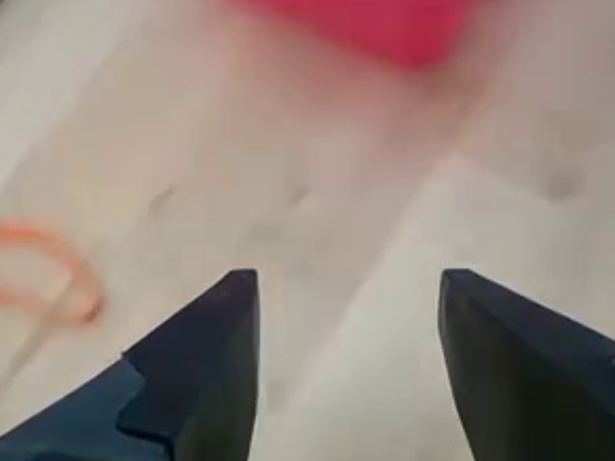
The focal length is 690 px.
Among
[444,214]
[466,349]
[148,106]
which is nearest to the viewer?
[466,349]

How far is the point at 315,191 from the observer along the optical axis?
258 mm

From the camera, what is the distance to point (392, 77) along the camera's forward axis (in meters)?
0.27

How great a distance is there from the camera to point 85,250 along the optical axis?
260mm

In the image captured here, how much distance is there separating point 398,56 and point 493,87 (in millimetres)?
39

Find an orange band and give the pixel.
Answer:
(9, 265)

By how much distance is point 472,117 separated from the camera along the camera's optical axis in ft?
0.86

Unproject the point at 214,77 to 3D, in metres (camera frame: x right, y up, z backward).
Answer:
(-0.038, 0.063, -0.276)

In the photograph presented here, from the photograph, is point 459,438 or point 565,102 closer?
point 459,438

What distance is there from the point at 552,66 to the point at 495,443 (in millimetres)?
211

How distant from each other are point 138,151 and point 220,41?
0.189 ft

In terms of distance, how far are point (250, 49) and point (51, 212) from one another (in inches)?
4.05

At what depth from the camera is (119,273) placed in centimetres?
25.6

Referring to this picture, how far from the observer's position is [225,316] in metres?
0.09

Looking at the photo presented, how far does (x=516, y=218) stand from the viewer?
248mm

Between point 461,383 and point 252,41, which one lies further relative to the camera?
point 252,41

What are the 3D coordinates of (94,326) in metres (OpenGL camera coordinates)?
(-0.078, -0.035, -0.251)

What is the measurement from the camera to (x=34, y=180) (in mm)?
270
